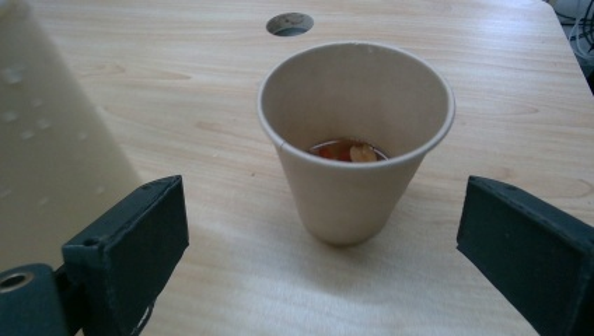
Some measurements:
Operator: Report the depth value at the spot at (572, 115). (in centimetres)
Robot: 20.9 centimetres
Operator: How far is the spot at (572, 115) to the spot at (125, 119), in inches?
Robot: 13.0 inches
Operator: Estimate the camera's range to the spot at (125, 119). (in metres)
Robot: 0.244 metres
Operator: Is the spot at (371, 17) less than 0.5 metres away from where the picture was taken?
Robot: Yes
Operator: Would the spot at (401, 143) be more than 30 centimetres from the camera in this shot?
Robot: No
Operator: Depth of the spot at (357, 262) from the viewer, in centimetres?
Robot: 15.9 centimetres
